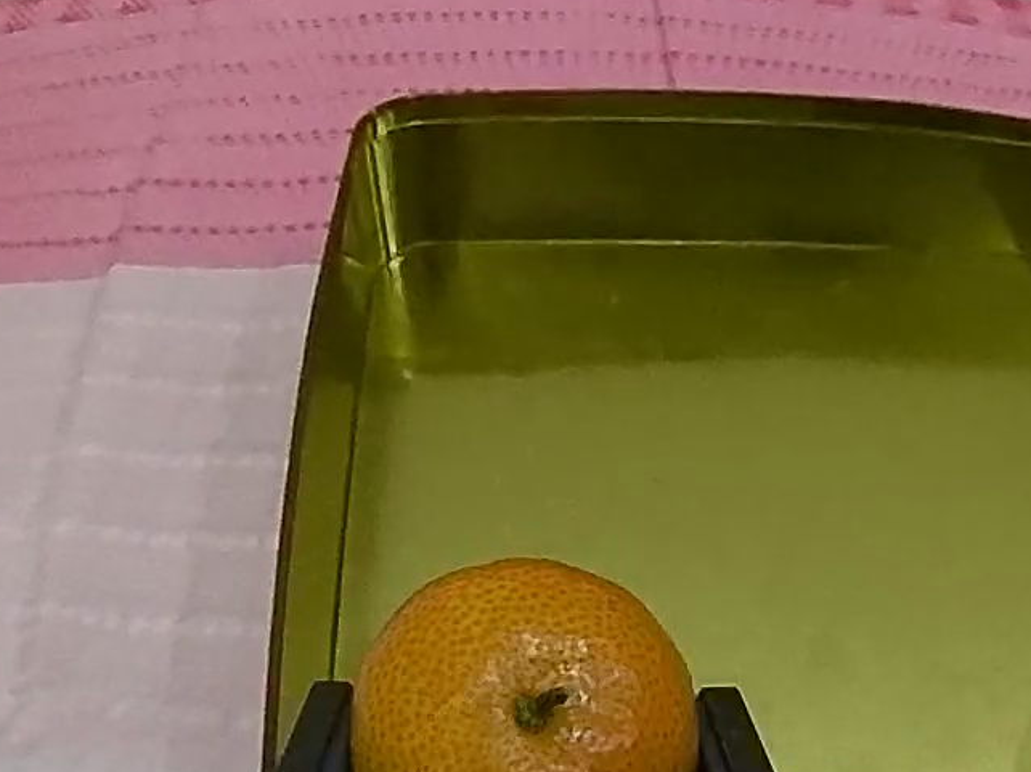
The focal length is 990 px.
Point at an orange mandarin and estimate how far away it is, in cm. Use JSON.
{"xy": [524, 759], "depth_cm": 9.8}
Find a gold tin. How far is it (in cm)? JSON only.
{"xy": [837, 167], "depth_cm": 22.7}
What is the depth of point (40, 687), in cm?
18.5
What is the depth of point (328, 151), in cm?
27.4
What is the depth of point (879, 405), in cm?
22.4
